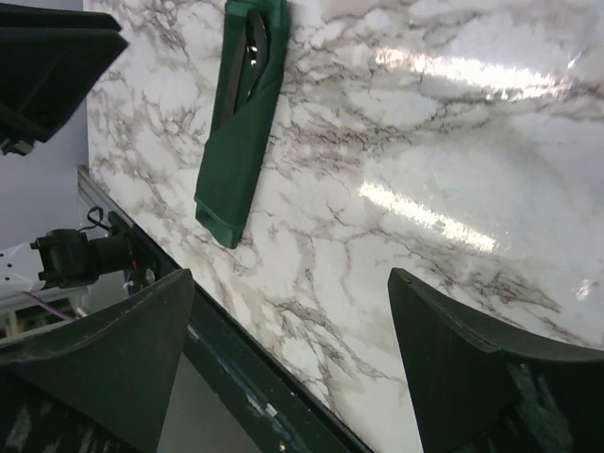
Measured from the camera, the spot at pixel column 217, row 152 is 393 mm away.
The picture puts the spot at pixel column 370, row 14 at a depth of 268 mm.
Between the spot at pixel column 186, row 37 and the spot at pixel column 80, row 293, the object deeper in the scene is the spot at pixel column 80, row 293.
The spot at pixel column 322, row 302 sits 352 mm from the camera.
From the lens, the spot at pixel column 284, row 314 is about 395 mm away.
